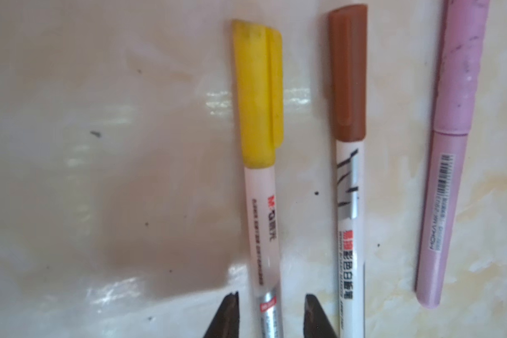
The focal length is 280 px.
Query: If a cloth is pulled across the picture starting from the right edge, which gets covered first: the brown pen near (350, 18) or the yellow pen near (256, 40)?
Result: the brown pen
Query: Suppose the planner mirrors the frame horizontally. Which side, left or right, holds the brown pen near (350, 18)?
Result: left
